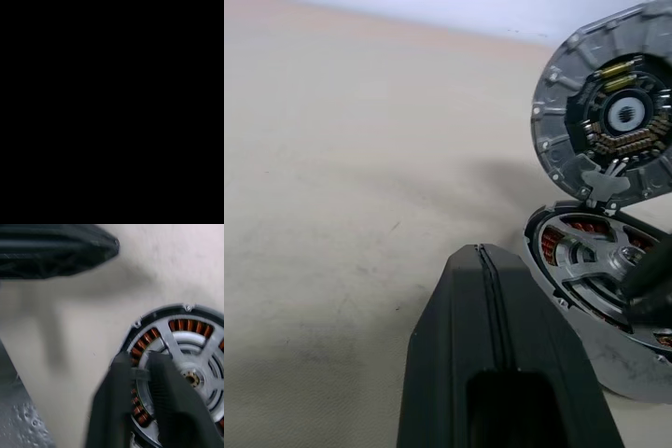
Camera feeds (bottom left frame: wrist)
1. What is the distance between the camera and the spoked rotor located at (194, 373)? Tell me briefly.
Maybe 92 millimeters.
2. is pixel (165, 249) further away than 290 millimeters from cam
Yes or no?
No
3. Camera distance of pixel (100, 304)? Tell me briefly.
Approximately 146 millimeters.
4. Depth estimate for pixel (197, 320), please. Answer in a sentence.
The camera is 96 millimeters from pixel (197, 320).
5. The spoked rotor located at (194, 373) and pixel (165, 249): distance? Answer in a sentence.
It's about 109 millimeters.
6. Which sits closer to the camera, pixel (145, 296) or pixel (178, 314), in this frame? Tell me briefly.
Closer: pixel (178, 314)
